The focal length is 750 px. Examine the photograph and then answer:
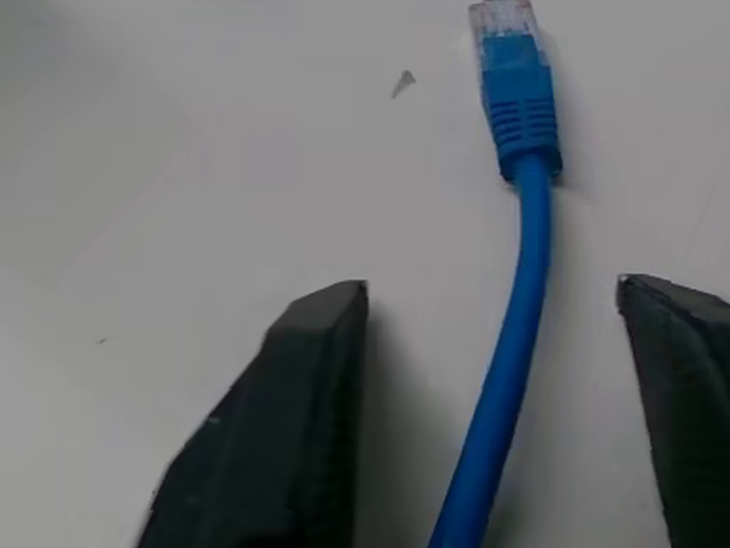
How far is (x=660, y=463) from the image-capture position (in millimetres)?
84

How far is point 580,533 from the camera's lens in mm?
87

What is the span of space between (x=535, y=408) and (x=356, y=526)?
0.03 meters

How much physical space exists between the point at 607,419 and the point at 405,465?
0.03m

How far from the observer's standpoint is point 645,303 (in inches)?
3.55

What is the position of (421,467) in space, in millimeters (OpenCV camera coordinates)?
(7, 24, 94)

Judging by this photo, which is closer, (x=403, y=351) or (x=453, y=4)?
(x=403, y=351)

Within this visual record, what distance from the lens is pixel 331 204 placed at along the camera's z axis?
0.400 feet

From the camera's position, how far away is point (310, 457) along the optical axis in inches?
2.64

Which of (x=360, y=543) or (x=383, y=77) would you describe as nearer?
(x=360, y=543)

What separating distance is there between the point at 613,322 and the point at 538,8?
70mm

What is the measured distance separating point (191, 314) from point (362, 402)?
0.03 m

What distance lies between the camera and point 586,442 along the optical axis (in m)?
0.09

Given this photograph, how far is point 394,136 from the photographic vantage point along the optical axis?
0.422 ft

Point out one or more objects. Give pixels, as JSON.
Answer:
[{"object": "cord", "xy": [529, 238]}]

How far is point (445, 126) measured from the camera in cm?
12.8

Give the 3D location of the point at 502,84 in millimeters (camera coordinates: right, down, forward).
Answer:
(23, -32, 123)
